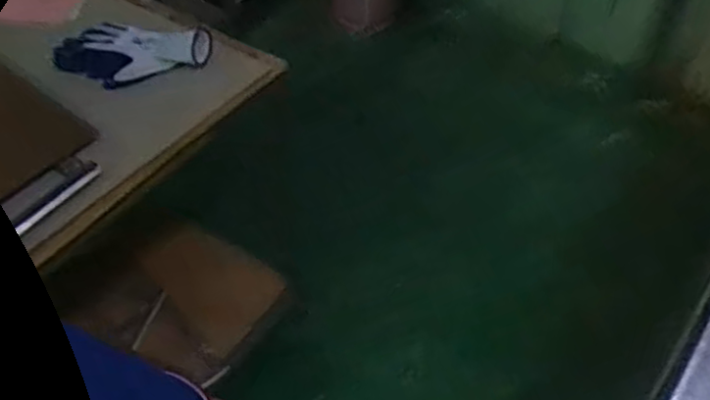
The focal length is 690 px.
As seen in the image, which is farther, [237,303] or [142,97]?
[237,303]

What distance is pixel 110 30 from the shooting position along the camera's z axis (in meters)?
1.084

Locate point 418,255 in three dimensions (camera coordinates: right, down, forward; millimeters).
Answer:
(182, 159, 1993)

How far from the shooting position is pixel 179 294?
68.50 inches

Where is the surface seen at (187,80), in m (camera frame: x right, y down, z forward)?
(-0.268, -0.191, 1.111)

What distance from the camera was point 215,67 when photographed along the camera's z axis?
1.117 metres

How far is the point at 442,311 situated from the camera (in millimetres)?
1919

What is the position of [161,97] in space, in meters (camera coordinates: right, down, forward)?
(-0.314, -0.166, 1.124)

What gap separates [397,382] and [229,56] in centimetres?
103.1

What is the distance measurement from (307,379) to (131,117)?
36.94 inches

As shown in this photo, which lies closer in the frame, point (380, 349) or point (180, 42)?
point (180, 42)

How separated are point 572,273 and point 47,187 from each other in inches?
64.94

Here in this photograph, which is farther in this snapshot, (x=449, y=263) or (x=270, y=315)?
(x=449, y=263)

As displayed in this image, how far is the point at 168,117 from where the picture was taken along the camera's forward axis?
1.138 metres

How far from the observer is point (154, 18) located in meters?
1.264

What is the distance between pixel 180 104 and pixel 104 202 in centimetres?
25.8

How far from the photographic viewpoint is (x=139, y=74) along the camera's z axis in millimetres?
1100

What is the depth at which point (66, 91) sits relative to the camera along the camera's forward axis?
1102 mm

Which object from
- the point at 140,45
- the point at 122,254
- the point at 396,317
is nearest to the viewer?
the point at 140,45

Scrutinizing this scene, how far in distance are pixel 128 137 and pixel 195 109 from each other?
124 mm

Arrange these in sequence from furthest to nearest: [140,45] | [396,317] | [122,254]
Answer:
[396,317]
[122,254]
[140,45]

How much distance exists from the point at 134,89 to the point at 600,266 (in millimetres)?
1668

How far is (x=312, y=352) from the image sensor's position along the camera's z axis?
1.798 m
